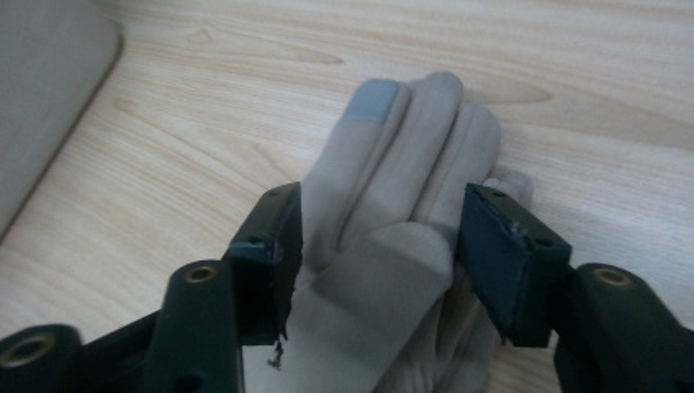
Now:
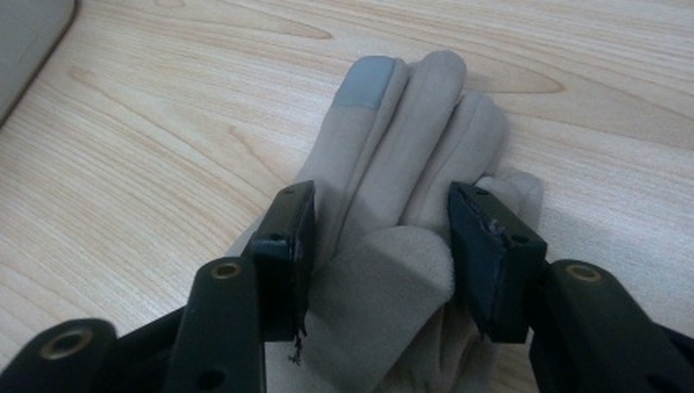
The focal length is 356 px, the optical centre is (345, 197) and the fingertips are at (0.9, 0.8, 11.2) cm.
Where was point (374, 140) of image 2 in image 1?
[380, 149]
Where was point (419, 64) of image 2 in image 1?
[421, 84]
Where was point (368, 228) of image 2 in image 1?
[378, 225]
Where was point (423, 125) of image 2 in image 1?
[426, 136]
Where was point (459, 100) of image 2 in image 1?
[457, 113]
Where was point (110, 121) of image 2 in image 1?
[151, 145]
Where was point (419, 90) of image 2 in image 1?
[421, 107]
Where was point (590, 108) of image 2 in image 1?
[575, 114]
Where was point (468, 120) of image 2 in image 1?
[466, 129]
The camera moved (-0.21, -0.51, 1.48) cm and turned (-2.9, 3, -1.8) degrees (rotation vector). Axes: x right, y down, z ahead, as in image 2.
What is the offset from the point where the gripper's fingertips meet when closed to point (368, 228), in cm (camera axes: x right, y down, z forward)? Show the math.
Same point in image 1: (378, 225)
Lens distortion: small
Corrected for the turn = (378, 225) rotated by (2.9, -3, 1.8) degrees = (359, 208)
Disparity in y = 208 - 228 = -20 px
Pixels from centre = 208 - 197 = 11 px
Depth = (focal length · move down - pixels from centre · move ahead) / disparity = (356 · (-0.51) - 11 · 1.48) / (-20) = (-181.56 - 16.28) / (-20) = -197.84 / (-20) = 9.9 cm
Right of the camera = (x - centre x) · depth / focal length = (368 - 345) · 9.9 / 356 = 0.6 cm
Down from the camera = (y - centre y) · depth / focal length = (228 - 197) · 9.9 / 356 = 0.9 cm
Offset = (right, down, depth) - fingertips = (0.6, 0.9, 9.9) - (0.9, 0.8, 11.2) = (-0.3, 0.1, -1.3) cm
Would the fingertips close on that exact spot? yes
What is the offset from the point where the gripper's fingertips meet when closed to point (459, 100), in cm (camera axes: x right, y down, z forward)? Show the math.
Same point in image 1: (457, 113)
Lens distortion: small
Corrected for the turn = (457, 113) rotated by (2.9, -3, 1.8) degrees = (441, 98)
Disparity in x = 441 - 459 = -18 px
Pixels from centre = 441 - 345 = 96 px
Depth = (focal length · move right - pixels from centre · move ahead) / disparity = (356 · (-0.21) - 96 · 1.48) / (-18) = (-74.76 - 142.08) / (-18) = -216.84 / (-18) = 12.0 cm
Right of the camera = (x - centre x) · depth / focal length = (459 - 345) · 12.0 / 356 = 3.8 cm
Down from the camera = (y - centre y) · depth / focal length = (100 - 197) · 12.0 / 356 = -3.3 cm
Offset = (right, down, depth) - fingertips = (3.8, -3.3, 12.0) - (0.9, 0.8, 11.2) = (2.9, -4.1, 0.8) cm
Would the fingertips close on that exact spot? no
